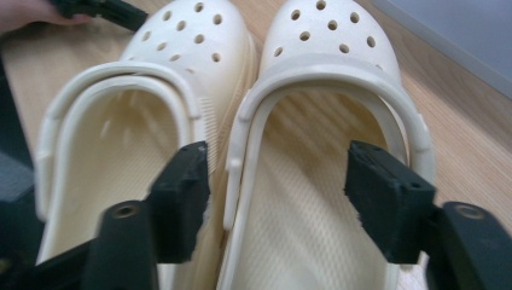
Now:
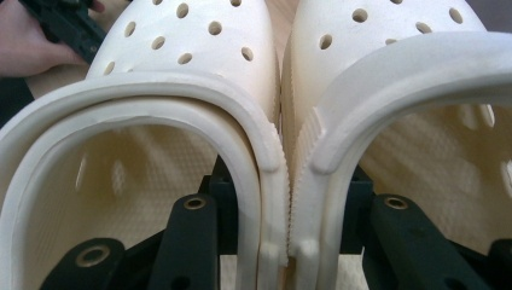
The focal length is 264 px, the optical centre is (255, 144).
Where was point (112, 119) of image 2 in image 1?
moved
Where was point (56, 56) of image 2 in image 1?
[32, 8]
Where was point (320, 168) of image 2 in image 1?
moved
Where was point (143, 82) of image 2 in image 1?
moved
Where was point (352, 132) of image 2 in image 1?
moved
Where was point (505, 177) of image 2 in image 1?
out of view
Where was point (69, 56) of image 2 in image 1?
[48, 10]
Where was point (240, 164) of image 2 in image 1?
moved
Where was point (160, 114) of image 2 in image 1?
moved
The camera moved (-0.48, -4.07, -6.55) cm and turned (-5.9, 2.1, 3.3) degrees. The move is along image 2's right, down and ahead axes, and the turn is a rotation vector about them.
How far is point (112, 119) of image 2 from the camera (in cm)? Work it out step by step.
Match in image 1: it moved, so can't triangulate
Depth: about 6.8 cm
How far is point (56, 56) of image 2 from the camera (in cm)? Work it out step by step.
Match in image 1: (32, 8)
Lens distortion: small
Without the rotation = (32, 8) rotated by (5.9, -2.1, -3.3) degrees = (-9, -19)
Disparity in y = -19 - 56 = -75 px
Pixels from centre = -19 - 144 = -163 px
Depth = (focal length * move down - pixels from centre * move ahead) / disparity = (264 * (-4.07) - (-163) * (-6.55)) / (-75) = (-1074.48 - 1067.65) / (-75) = -2142.13 / (-75) = 28.6 cm
